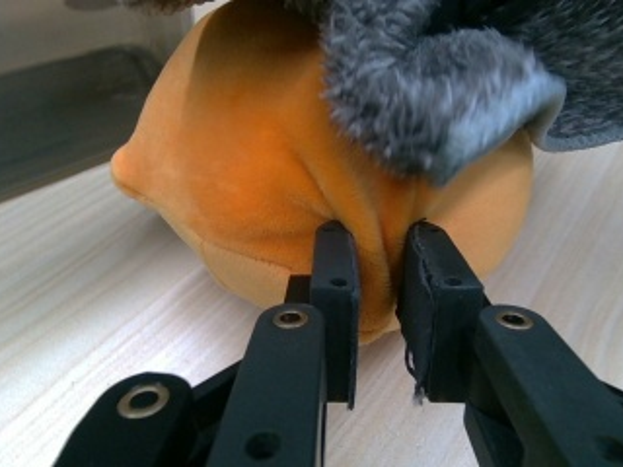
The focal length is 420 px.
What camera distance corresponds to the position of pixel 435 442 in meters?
0.143

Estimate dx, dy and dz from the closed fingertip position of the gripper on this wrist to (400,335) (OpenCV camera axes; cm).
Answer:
(1.9, 3.4, 5.7)

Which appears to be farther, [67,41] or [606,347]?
[67,41]

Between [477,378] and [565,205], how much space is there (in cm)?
18.3

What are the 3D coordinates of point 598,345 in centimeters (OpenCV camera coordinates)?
(11.8, 4.6, 16.5)

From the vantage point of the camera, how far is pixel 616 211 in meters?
0.213

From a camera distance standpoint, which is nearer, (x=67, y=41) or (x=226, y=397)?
(x=226, y=397)

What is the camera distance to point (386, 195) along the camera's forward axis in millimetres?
99

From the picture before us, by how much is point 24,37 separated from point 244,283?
30.4 centimetres

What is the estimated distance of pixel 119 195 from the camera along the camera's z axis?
0.720ft

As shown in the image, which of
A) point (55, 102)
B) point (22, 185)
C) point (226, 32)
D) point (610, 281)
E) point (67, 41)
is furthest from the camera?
point (67, 41)

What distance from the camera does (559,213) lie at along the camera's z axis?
21.3 cm

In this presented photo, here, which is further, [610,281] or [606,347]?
[610,281]

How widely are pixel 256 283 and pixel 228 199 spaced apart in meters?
0.033

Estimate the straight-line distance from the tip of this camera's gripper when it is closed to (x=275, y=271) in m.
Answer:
0.031

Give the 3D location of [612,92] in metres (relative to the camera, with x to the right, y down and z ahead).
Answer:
(0.102, -0.048, 0.135)

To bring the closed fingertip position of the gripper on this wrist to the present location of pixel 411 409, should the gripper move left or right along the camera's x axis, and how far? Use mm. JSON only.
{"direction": "right", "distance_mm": 19}

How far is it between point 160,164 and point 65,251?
0.281 feet

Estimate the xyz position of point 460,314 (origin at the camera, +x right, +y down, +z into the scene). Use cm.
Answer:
(2.7, 1.5, 7.6)

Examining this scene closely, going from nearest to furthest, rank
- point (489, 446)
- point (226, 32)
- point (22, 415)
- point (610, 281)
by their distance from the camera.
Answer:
point (489, 446), point (226, 32), point (22, 415), point (610, 281)

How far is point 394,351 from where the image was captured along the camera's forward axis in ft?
0.543

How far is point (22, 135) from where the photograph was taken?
249mm

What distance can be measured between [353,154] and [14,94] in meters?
0.273

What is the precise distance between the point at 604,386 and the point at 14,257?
0.726 ft

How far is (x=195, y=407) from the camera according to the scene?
0.062 meters

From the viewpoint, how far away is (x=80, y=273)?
0.622 feet

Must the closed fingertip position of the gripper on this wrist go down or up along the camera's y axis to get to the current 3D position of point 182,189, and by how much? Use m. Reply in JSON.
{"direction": "up", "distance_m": 0.021}
